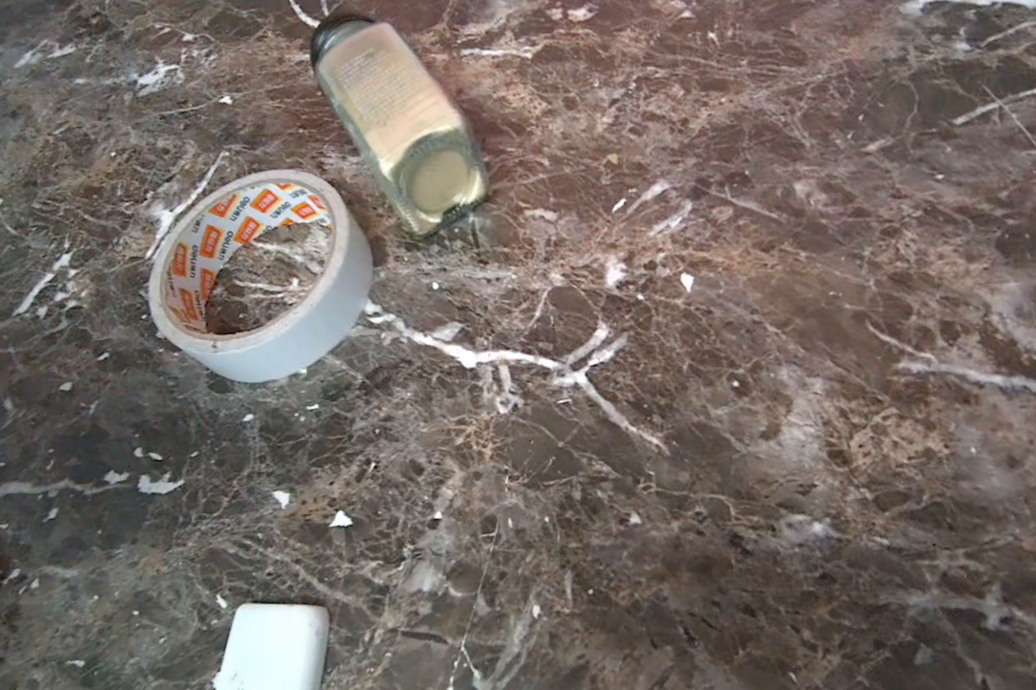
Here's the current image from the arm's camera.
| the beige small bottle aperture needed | 0.04 m. |
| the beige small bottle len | 0.11 m. |
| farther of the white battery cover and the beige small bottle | The beige small bottle. |
